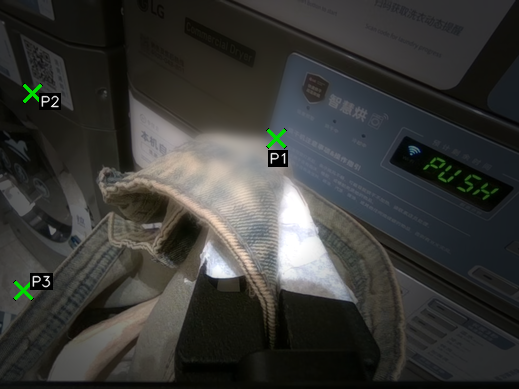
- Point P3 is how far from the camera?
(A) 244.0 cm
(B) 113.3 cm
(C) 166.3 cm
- B
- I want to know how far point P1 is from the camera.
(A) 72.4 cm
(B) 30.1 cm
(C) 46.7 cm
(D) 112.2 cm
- B
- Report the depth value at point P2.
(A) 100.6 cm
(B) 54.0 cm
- B
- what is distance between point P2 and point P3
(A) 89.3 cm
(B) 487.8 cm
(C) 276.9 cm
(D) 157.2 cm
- A
